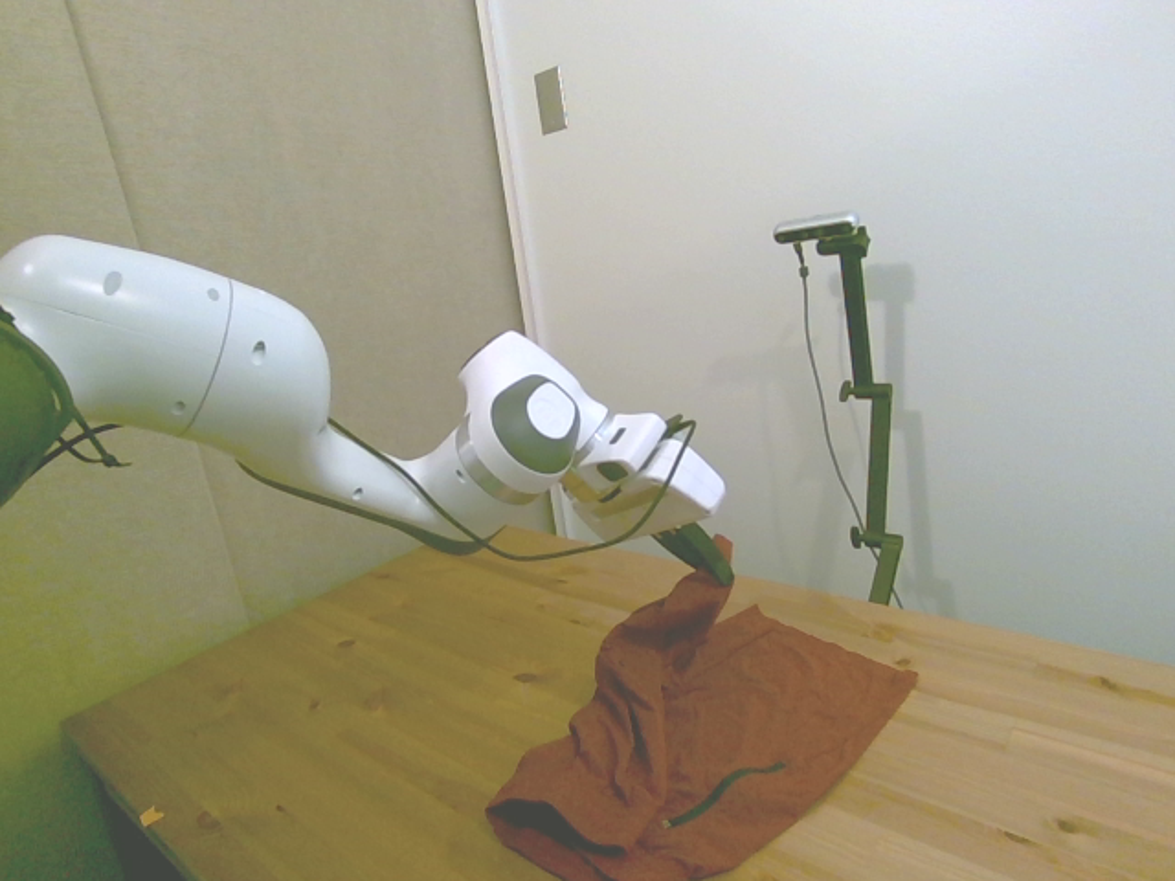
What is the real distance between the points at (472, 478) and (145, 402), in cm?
24.8
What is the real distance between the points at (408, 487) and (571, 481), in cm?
15.4
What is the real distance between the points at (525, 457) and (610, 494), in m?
0.15
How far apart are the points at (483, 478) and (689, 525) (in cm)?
23.2
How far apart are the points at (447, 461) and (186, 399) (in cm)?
22.7
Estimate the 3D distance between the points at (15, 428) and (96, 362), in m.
0.07
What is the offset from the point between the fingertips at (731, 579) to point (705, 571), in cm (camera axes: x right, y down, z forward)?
-2.8, -0.9, -0.5
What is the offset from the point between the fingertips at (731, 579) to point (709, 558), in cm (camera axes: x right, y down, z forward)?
-2.7, -2.5, -2.4
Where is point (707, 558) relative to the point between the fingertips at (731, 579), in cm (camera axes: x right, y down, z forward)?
-2.9, -2.5, -2.5
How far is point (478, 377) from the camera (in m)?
0.65
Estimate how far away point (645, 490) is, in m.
0.69
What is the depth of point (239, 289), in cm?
46.3
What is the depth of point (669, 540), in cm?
74.9
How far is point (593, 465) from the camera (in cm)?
67.2
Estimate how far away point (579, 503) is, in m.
0.78
